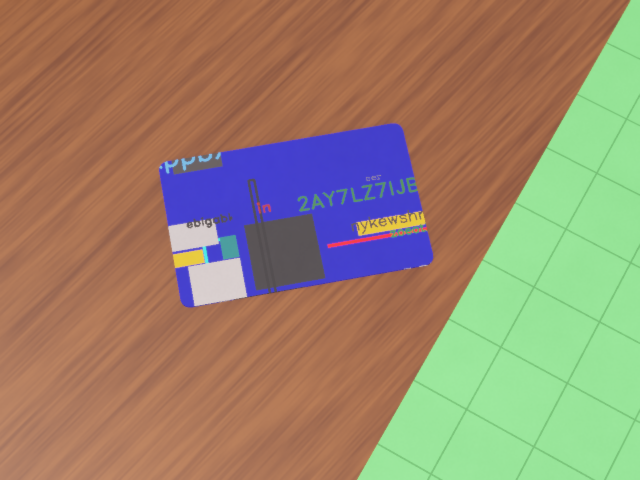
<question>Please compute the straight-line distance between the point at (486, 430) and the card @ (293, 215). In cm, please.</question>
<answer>roughly 9.7 centimeters</answer>
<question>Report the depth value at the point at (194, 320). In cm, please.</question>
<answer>roughly 44.6 centimeters</answer>
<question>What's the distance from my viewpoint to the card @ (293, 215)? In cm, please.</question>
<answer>roughly 45.9 centimeters</answer>
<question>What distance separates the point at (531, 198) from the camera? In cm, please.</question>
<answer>roughly 46.3 centimeters</answer>
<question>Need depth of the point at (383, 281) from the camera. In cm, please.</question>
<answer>roughly 45.2 centimeters</answer>
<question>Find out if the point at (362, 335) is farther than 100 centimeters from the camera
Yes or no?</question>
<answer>no</answer>
